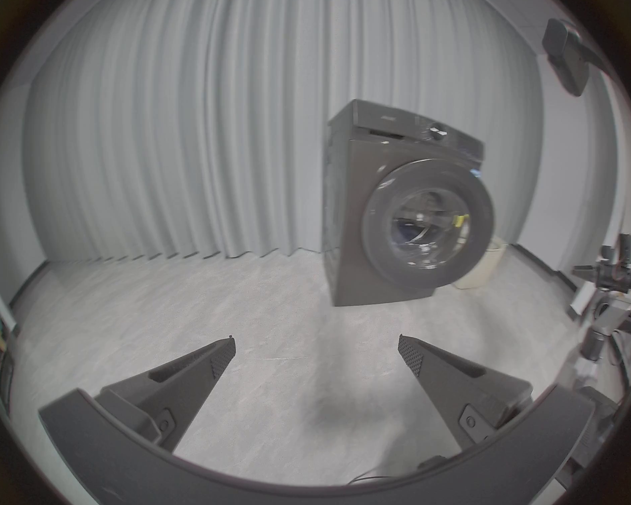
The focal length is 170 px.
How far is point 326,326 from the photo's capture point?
74.2cm

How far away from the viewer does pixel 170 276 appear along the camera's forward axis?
3.137ft

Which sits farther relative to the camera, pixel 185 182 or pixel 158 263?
pixel 158 263

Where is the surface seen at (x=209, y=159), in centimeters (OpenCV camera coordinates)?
(-58.8, -52.0, 80.5)

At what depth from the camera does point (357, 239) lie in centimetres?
63.4

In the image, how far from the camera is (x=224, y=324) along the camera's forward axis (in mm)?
711

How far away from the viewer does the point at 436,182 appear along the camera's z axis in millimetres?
538

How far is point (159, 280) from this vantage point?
0.907m

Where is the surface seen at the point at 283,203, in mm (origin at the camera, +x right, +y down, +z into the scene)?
(-195, -297, 1018)

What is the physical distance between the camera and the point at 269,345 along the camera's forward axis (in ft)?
2.115

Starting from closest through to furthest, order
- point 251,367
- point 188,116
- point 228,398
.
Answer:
point 228,398, point 251,367, point 188,116

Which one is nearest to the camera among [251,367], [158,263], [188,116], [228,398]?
[228,398]

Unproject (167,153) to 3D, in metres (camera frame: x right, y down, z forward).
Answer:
(-0.877, -0.592, 0.741)

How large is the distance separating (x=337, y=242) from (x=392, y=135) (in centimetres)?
43.5

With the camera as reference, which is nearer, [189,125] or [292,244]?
[189,125]

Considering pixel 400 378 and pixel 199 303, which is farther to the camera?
pixel 199 303

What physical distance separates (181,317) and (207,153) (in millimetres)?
885

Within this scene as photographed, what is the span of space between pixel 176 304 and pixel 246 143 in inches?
37.81

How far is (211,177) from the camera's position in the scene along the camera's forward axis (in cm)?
86.5

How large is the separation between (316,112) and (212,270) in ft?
3.760

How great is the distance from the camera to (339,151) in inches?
23.32

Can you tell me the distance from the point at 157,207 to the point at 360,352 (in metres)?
1.481

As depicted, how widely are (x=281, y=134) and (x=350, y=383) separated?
3.839 ft
